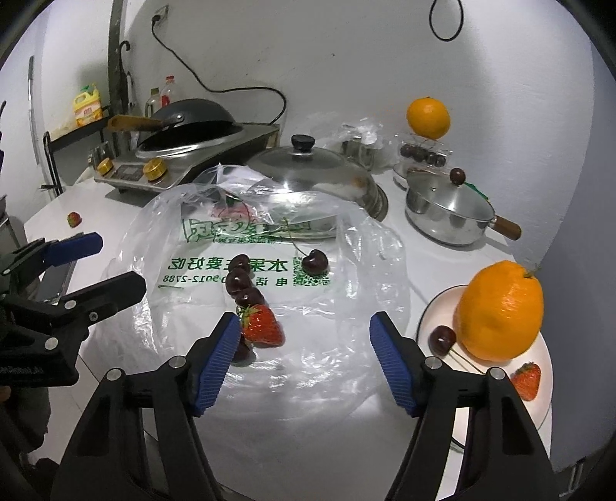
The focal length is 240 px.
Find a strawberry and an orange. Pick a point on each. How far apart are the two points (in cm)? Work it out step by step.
Strawberry: pixel (260, 324), depth ≈ 18.1 cm
Orange: pixel (428, 119), depth ≈ 36.2 cm
Difference across the image ≈ 42.1 cm
Depth difference = 36.2 - 18.1 = 18.1 cm
Total distance = √(difference across the image² + depth difference²) = √(42.1² + 18.1²) = 45.8 cm
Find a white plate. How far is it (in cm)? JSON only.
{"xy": [439, 312], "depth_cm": 20.5}
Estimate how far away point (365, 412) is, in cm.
15.3
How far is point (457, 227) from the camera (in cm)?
29.6
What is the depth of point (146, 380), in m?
0.063
